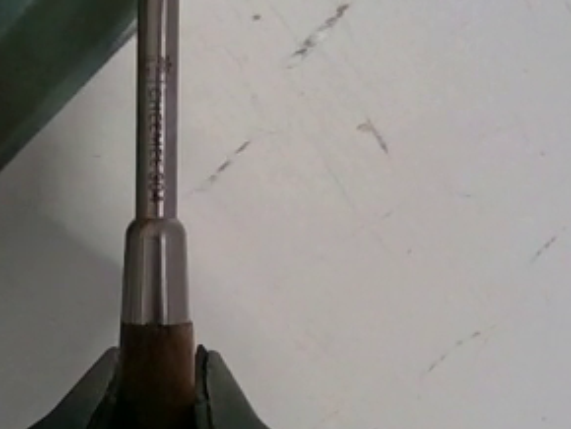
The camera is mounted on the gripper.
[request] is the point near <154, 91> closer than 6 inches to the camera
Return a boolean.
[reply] True
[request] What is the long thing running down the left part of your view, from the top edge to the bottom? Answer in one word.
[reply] Tool
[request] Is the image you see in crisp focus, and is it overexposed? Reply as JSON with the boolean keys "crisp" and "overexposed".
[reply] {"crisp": false, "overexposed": false}
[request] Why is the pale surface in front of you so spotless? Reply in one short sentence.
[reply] It isn't spotless; it has several dark scuffs and scratches.
